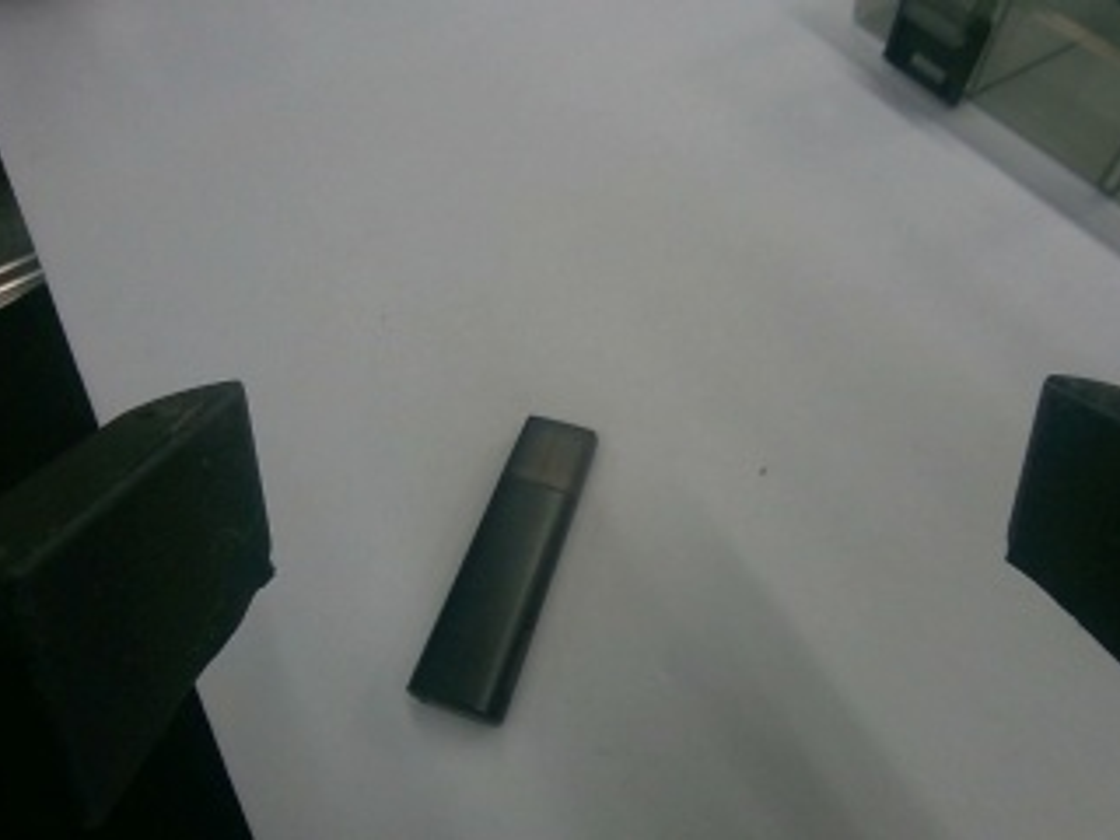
| pixel of the black stick | <509, 565> |
